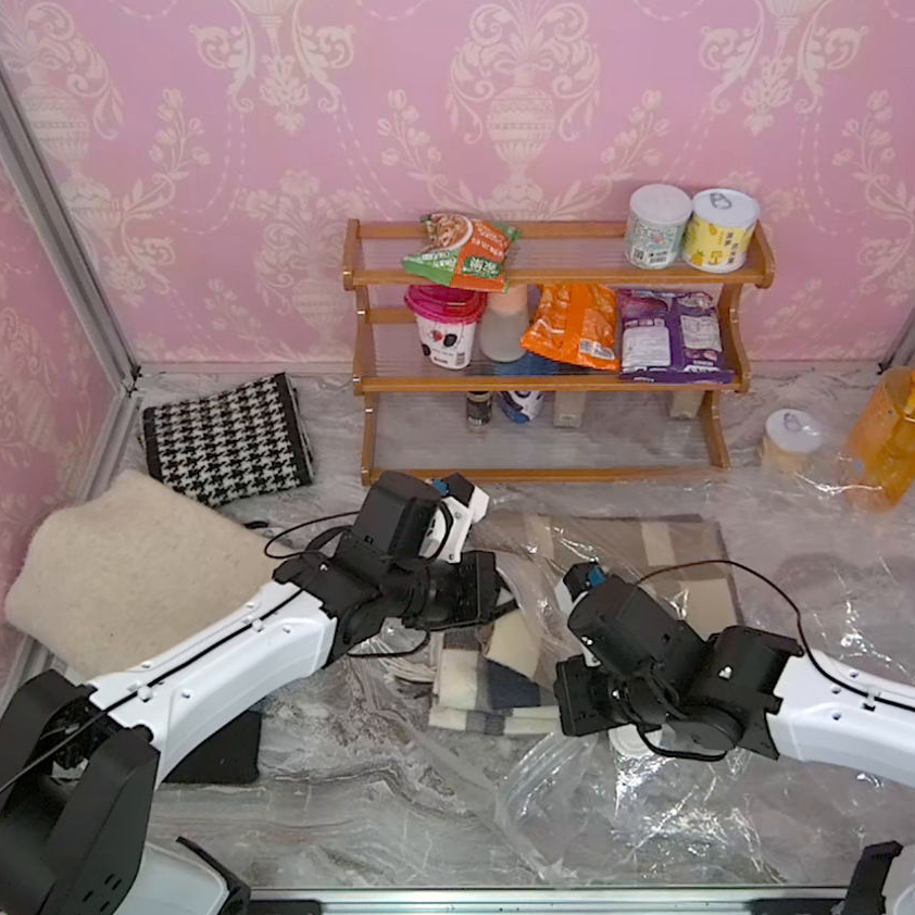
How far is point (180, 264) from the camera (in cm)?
111.7
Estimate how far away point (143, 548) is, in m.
0.961
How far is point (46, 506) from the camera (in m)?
1.042
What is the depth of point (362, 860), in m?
0.806
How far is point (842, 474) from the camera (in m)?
1.073
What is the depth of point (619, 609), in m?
0.611
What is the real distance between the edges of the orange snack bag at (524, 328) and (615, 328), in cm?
12.3
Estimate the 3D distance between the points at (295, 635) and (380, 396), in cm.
65.9
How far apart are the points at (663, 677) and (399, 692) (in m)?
0.388
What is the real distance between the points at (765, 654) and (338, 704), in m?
0.504
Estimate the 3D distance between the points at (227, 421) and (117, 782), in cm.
72.9
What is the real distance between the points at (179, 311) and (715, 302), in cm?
76.0
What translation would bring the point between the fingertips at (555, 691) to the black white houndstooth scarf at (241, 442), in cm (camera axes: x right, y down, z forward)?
-39.3, -25.1, 27.4
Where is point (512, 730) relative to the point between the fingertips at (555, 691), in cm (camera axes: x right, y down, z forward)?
-4.1, 6.0, 5.9
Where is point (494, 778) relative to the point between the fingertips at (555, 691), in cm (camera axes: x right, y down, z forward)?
-6.4, 5.0, -9.1
